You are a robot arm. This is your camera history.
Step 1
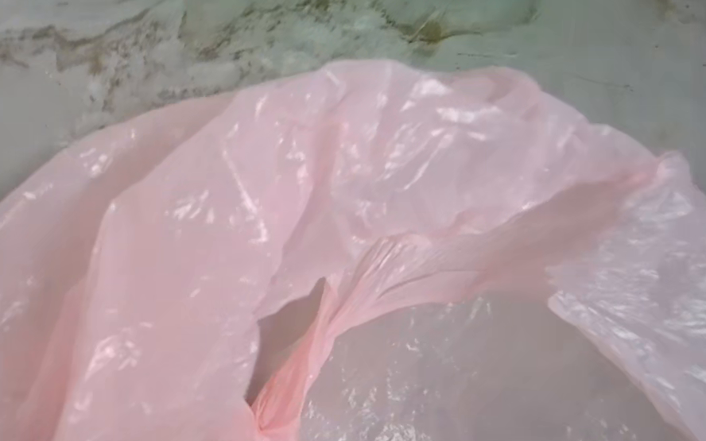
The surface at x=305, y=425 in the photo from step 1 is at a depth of 0.227 m.
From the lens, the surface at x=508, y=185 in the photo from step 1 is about 0.155 m away.
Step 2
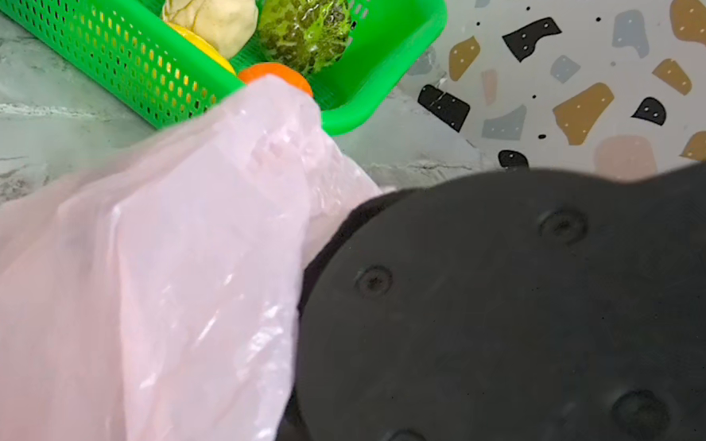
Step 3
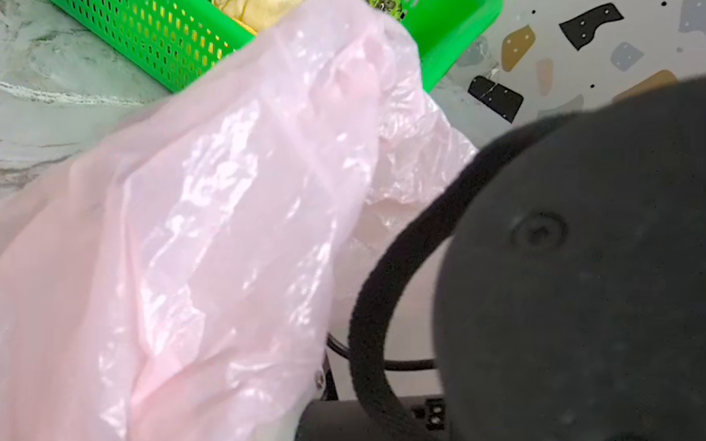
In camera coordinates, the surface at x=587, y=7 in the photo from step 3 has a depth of 0.607 m.
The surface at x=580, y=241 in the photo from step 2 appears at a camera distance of 0.093 m.
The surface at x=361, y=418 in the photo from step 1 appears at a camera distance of 0.234 m.
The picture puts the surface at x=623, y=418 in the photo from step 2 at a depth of 0.079 m.
